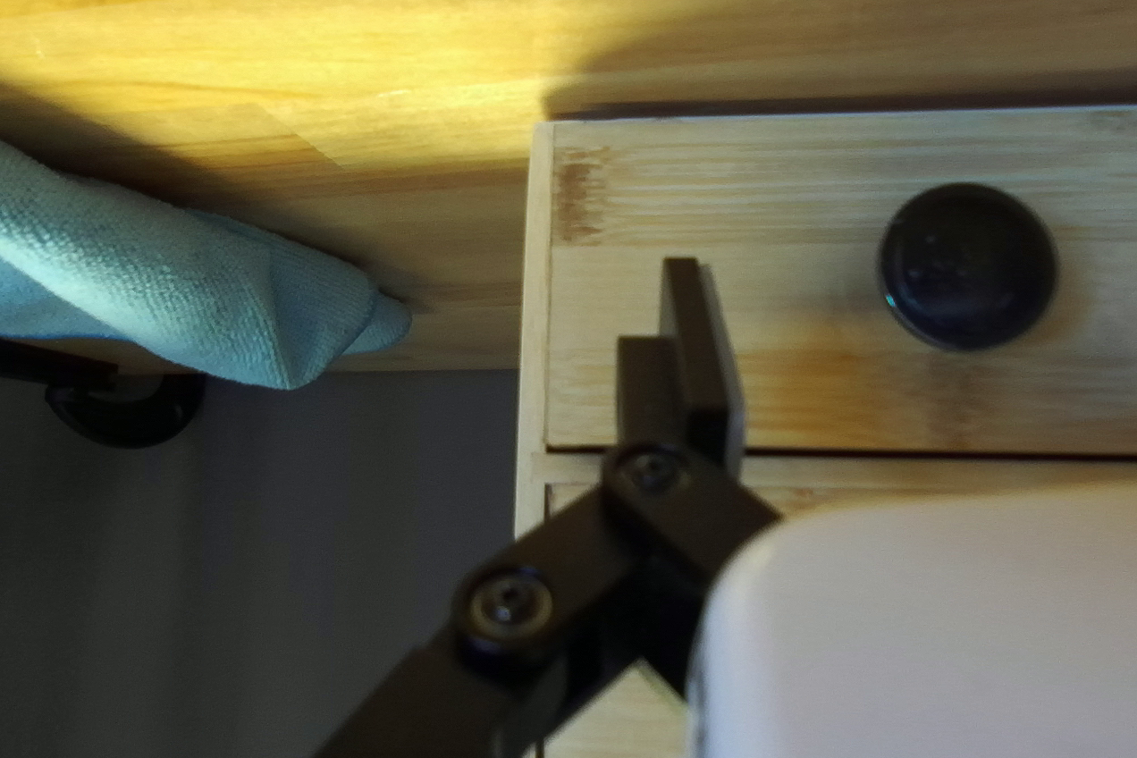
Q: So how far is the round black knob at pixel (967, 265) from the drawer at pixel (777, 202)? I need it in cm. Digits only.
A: 4.1
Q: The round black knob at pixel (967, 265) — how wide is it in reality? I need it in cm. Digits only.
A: 3.3
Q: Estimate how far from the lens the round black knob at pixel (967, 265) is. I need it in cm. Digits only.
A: 17.9
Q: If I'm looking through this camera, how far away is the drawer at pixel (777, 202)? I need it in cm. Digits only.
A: 20.1
